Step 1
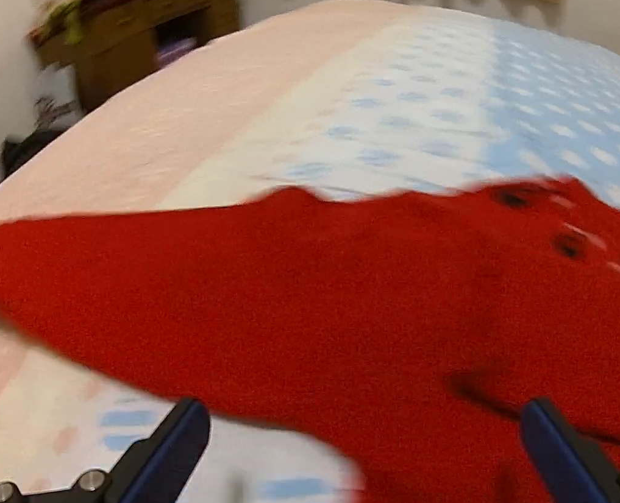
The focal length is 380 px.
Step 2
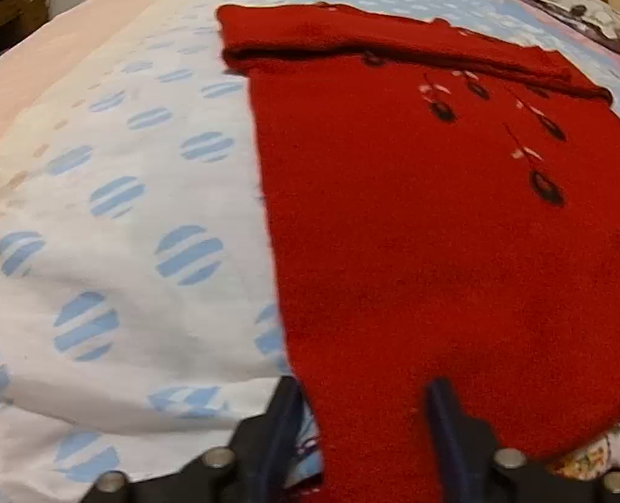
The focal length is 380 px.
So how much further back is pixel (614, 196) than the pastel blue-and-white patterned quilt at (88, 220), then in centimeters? 3.2
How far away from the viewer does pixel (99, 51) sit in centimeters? 33.9
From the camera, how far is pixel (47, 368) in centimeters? 11.0
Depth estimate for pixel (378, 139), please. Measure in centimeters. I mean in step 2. 20.2
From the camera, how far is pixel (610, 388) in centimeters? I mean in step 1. 12.2
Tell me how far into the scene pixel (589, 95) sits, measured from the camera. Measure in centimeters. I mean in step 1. 40.8
